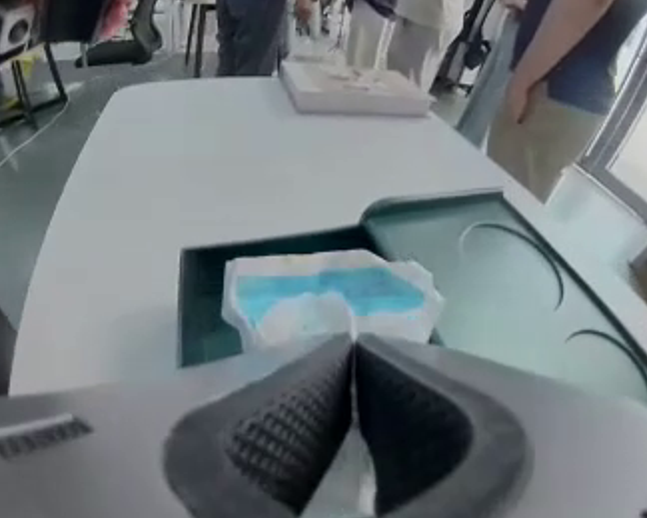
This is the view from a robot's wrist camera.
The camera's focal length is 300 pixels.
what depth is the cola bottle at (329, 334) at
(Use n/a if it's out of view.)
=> n/a
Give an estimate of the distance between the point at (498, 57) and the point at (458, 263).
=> 195.2 cm
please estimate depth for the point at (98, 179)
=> 28.2 cm
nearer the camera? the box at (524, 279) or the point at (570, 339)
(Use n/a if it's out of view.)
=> The point at (570, 339)
